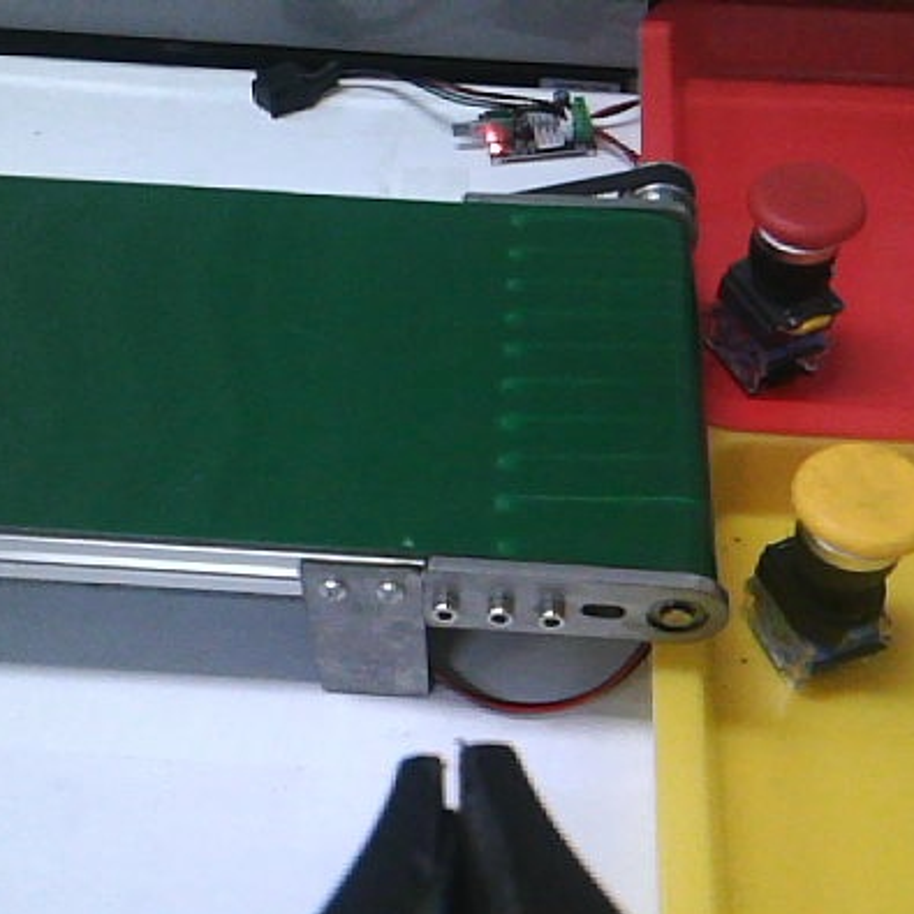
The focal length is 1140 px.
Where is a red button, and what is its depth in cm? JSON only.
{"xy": [806, 207], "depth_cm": 37.2}
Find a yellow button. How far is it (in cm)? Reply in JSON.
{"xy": [861, 498], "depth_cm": 30.5}
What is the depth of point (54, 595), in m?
0.377
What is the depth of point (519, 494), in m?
0.315
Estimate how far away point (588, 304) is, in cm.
35.9
